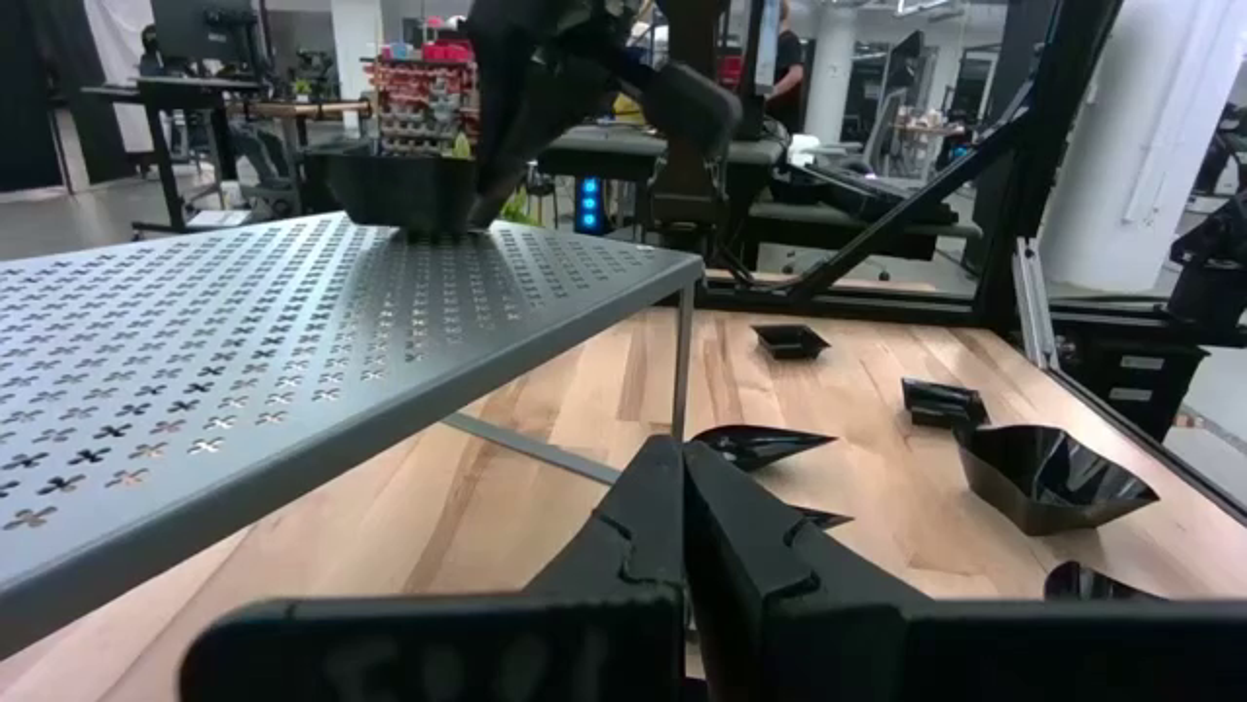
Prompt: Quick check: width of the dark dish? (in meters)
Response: 0.038 m

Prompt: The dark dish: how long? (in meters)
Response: 0.075 m

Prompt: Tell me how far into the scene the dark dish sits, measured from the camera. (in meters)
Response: 0.330 m

